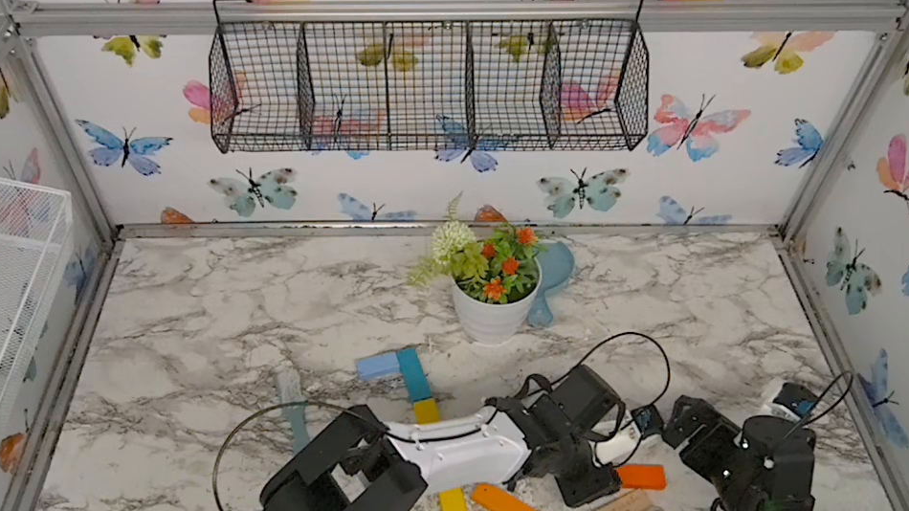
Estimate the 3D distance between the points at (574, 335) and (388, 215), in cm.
39.5
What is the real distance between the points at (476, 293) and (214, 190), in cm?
50.4
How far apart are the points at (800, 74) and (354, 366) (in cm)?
77.1
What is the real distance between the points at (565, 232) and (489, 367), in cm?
33.3
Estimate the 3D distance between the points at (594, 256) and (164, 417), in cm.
72.1
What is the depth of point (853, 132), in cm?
108.3
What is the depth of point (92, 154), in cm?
115.1
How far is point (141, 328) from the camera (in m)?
1.110
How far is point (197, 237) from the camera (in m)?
1.250
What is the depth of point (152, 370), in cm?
106.5
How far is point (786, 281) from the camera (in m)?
1.172
